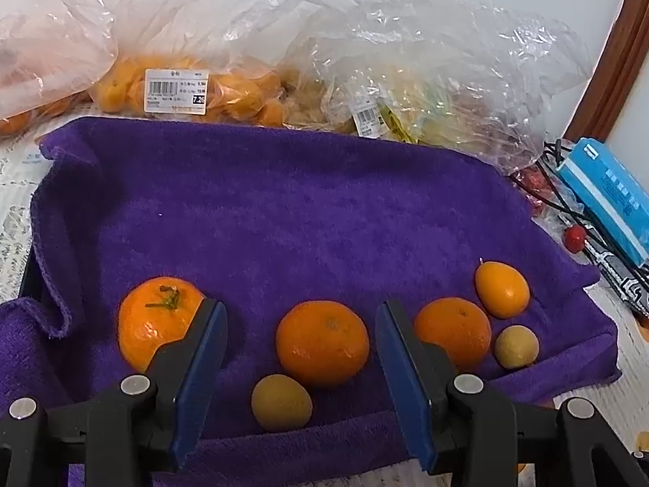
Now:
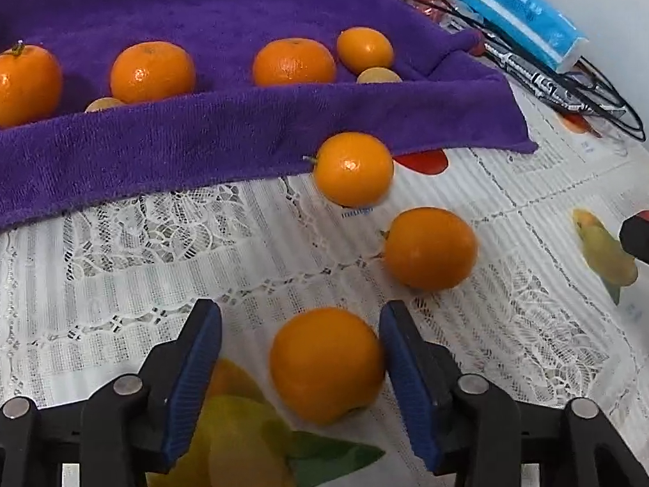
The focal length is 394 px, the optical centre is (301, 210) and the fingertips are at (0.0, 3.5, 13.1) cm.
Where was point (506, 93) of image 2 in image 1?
[614, 343]
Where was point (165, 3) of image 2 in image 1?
[299, 181]
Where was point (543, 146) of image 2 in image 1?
[624, 368]
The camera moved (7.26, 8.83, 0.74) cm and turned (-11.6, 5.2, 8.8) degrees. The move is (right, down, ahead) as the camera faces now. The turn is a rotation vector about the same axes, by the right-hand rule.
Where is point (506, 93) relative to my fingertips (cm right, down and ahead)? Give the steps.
Same point in image 1: (614, 343)
Lens distortion: too large to triangulate
Depth by eye ≈ 21.3 cm
Right of the camera ≈ 12.8 cm
Down from the camera ≈ -7.3 cm
Offset = (right, down, depth) - fingertips = (12.8, -7.3, 21.3) - (0.0, 3.5, 13.1) = (12.8, -10.8, 8.2) cm
Between the fingers? no
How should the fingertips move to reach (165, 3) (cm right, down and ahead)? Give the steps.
Same point in image 1: (299, 181)
Lens distortion: too large to triangulate
Depth by eye ≈ 26.9 cm
Right of the camera ≈ -10.8 cm
Down from the camera ≈ -16.4 cm
Offset = (right, down, depth) - fingertips = (-10.8, -16.4, 26.9) - (0.0, 3.5, 13.1) = (-10.8, -19.9, 13.8) cm
Between the fingers? no
